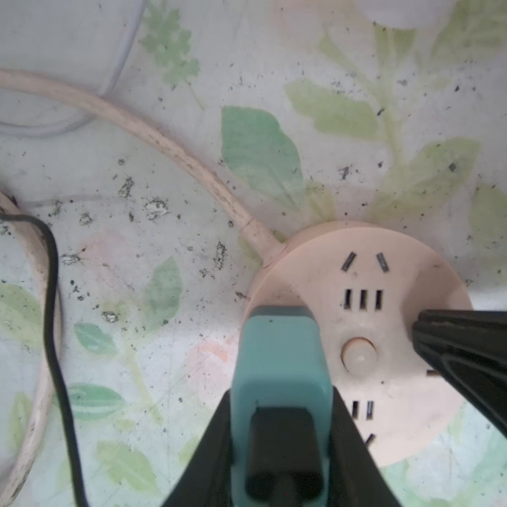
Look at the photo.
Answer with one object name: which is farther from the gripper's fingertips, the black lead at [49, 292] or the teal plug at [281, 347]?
The black lead.
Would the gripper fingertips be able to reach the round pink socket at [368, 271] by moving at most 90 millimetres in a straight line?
Yes.
